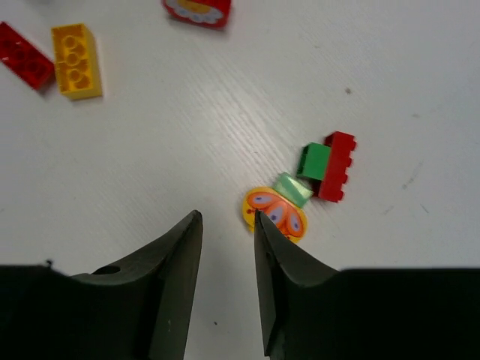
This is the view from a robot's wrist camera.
### Scanning the gripper right-to-left across the camera view, does it line up with the yellow brick at (77,71) before or after crossing where it is now?
after

### Of the long red lego at (342,142) or the yellow brick at (77,71), which one would someone be wrong to call the one on the right in this photo?
the yellow brick

### For a loop over y counting up from 0 in top-left-origin pixel coordinates, which is reached first, the long red lego at (342,142) or the yellow brick at (77,71)?
the yellow brick

### Would the NumPy slice img[:, :img.shape[1] // 2] include the dark green lego at (316,154)?
no

